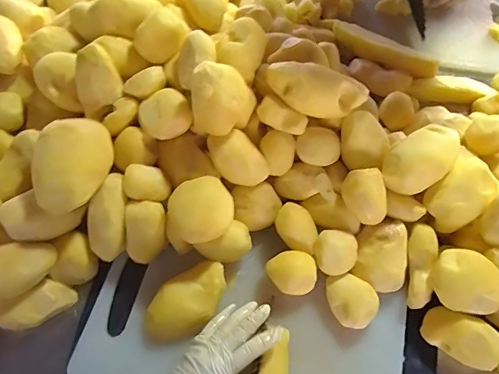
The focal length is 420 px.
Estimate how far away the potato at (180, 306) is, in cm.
52.5
